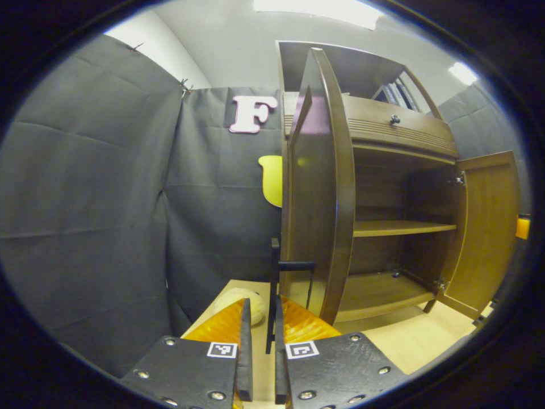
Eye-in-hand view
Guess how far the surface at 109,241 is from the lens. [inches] It's 17.9 inches away.
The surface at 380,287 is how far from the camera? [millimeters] That's 547 millimeters.
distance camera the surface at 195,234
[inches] The camera is 34.4 inches from the surface at 195,234.
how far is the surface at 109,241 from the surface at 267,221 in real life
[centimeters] ~73.4 centimeters
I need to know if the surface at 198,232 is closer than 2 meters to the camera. Yep.
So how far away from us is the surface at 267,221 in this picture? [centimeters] The camera is 91.2 centimeters from the surface at 267,221.
